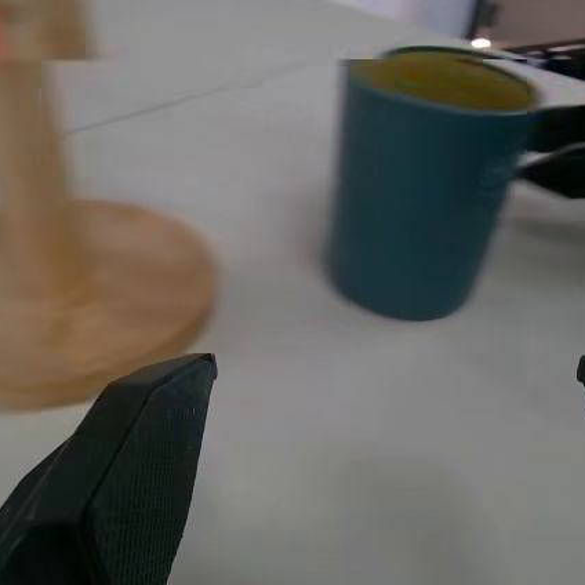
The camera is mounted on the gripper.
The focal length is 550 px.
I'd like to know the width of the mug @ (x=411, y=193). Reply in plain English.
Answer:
Maybe 66 millimeters.
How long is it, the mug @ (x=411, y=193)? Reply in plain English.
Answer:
Roughly 119 millimeters at its longest.
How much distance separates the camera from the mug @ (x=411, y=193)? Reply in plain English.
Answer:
Its depth is about 202 millimeters.
